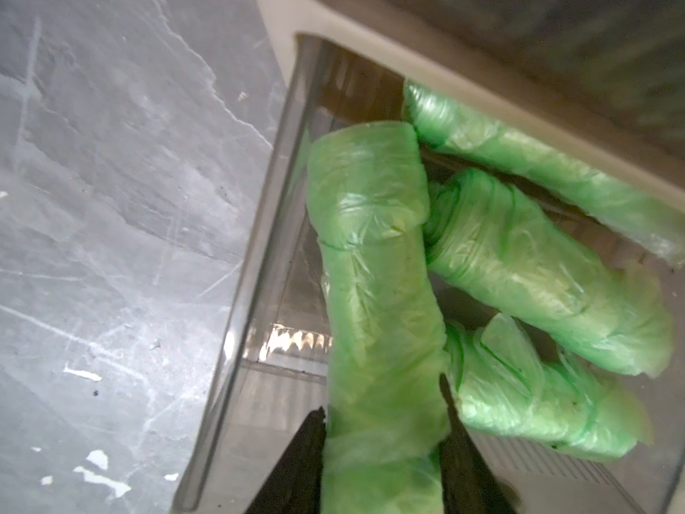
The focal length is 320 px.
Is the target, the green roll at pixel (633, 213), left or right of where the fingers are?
right

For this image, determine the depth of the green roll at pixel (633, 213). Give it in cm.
10.8

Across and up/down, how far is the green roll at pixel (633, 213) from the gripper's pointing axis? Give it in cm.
right by 8.6, then up by 4.9

